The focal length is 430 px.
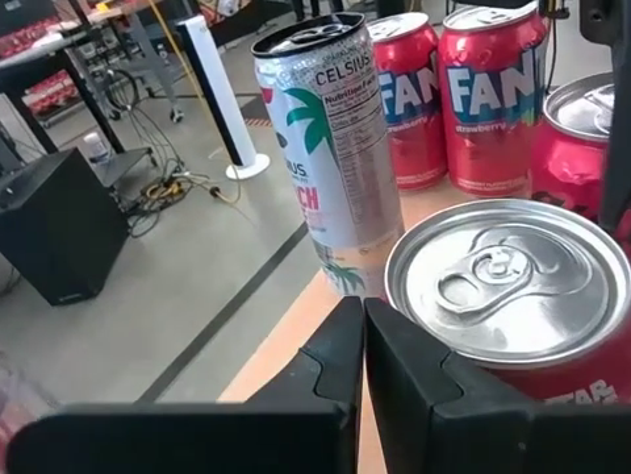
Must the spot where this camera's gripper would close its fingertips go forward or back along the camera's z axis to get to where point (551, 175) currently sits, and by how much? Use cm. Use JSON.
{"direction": "forward", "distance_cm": 3.5}

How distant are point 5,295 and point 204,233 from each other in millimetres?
1175

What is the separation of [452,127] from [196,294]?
5.942 ft

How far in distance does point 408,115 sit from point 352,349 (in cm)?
26.1

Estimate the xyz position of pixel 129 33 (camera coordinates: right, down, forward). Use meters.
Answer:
(-1.619, -1.771, 3.736)

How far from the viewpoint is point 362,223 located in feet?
0.76

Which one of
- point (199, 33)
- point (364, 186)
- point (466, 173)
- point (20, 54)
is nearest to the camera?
point (364, 186)

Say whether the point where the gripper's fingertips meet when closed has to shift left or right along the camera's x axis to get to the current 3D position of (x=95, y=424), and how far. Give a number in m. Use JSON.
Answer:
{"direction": "left", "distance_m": 0.031}

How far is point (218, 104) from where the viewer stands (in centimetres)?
245.1

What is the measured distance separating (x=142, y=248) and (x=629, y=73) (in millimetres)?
2518

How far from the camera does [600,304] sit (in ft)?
0.30

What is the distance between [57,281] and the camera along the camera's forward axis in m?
2.05

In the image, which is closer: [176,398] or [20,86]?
[176,398]

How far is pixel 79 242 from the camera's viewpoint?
6.865 feet

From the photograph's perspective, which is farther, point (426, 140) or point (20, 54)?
point (20, 54)

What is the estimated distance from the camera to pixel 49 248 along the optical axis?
192.4 cm

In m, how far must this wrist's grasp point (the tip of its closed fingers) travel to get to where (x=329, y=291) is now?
0.18

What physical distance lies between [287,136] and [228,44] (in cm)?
562.0

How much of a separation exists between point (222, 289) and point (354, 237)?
5.789 feet

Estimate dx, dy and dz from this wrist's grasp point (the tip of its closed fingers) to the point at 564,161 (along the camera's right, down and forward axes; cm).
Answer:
(7.0, -4.5, 3.0)

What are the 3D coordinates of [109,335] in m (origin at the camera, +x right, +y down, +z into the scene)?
(-0.913, 0.436, 1.899)

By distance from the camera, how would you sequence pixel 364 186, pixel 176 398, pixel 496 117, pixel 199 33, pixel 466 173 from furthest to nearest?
1. pixel 199 33
2. pixel 176 398
3. pixel 466 173
4. pixel 496 117
5. pixel 364 186

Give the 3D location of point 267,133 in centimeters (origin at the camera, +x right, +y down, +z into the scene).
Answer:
(-34.3, -74.4, 308.9)

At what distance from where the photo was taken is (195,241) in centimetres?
229.0

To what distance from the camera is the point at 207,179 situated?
282.3cm

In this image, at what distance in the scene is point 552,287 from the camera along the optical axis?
0.10m

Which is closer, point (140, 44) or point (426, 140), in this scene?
point (426, 140)
